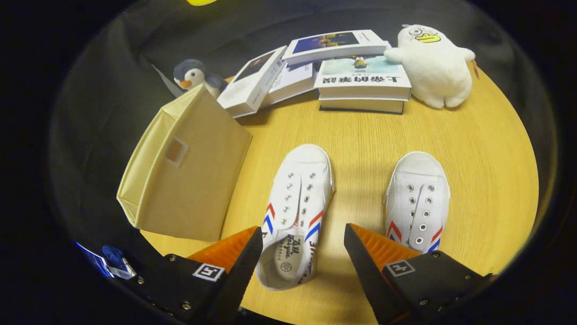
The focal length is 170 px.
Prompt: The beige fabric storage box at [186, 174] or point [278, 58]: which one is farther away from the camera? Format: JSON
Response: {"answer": "point [278, 58]"}

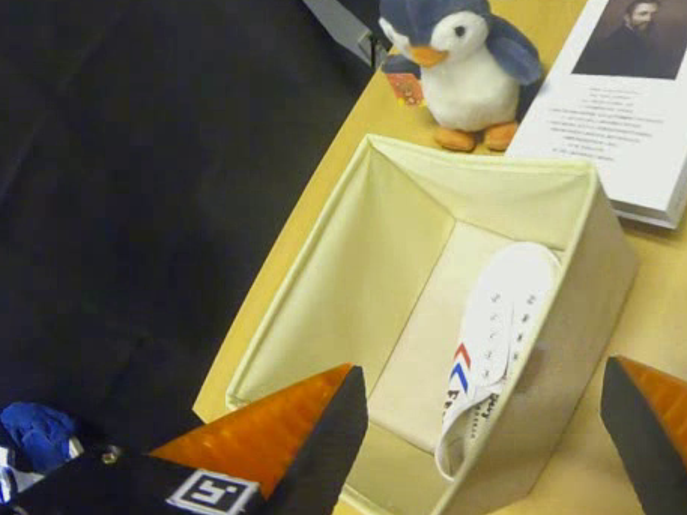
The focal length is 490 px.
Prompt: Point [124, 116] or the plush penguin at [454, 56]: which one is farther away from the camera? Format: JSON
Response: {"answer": "point [124, 116]"}

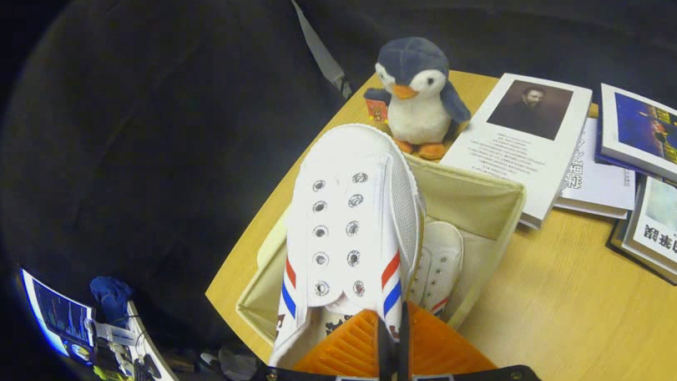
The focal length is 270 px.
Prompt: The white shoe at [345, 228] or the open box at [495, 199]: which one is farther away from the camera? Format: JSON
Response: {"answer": "open box"}

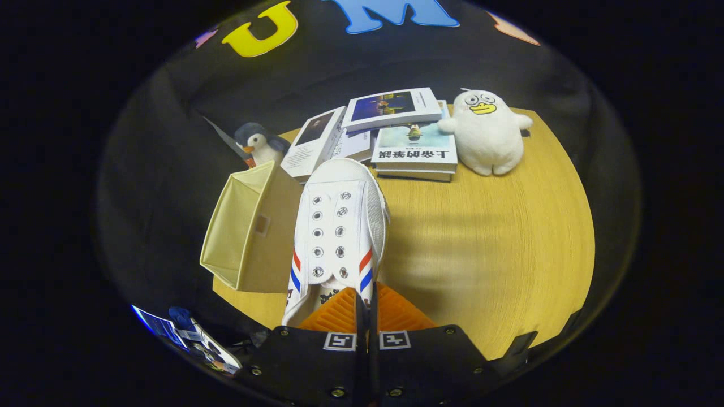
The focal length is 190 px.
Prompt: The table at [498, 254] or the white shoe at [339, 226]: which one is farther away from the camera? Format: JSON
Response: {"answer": "table"}

